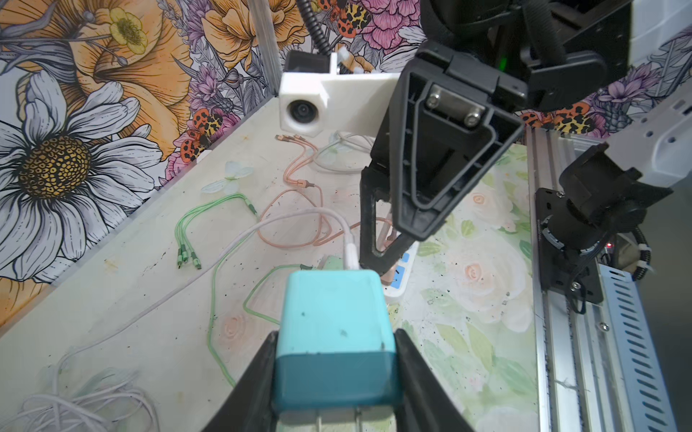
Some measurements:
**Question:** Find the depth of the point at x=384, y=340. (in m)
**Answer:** 0.082 m

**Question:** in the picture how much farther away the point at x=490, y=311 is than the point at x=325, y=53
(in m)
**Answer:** 0.153 m

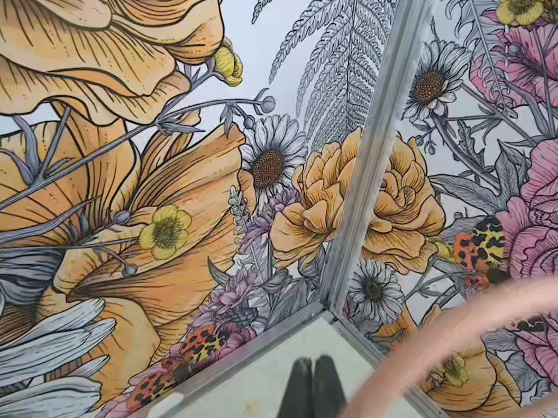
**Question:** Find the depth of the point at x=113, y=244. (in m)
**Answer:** 0.381 m

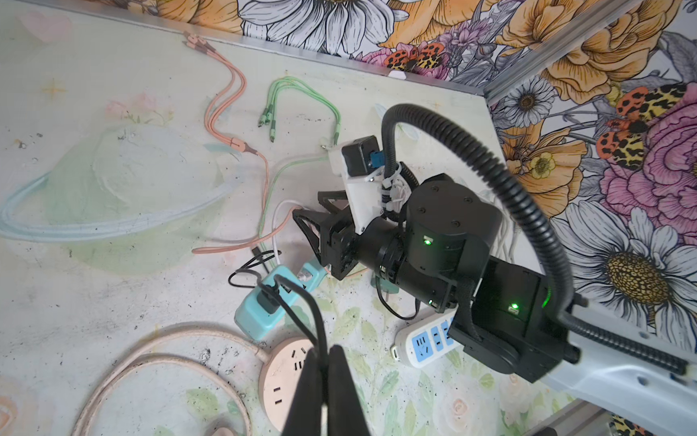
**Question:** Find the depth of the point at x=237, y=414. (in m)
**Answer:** 0.324 m

